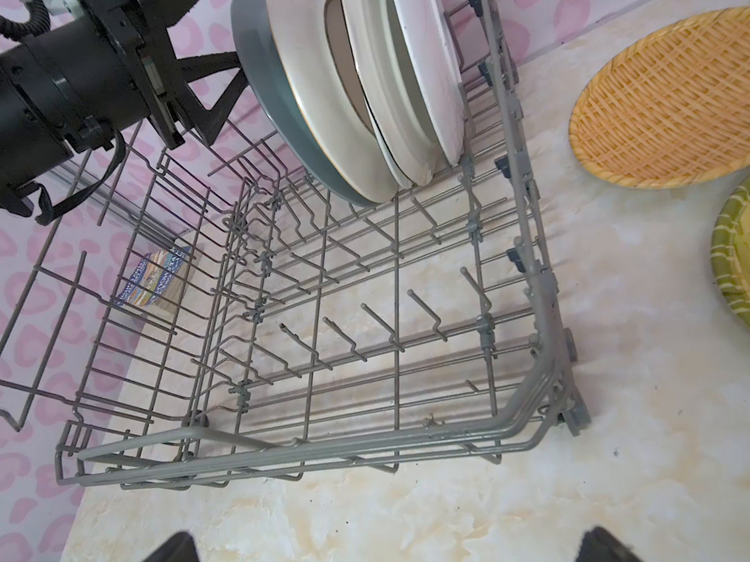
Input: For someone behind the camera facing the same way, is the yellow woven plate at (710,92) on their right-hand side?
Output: Yes.
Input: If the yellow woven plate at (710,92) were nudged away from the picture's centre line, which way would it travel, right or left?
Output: Right.
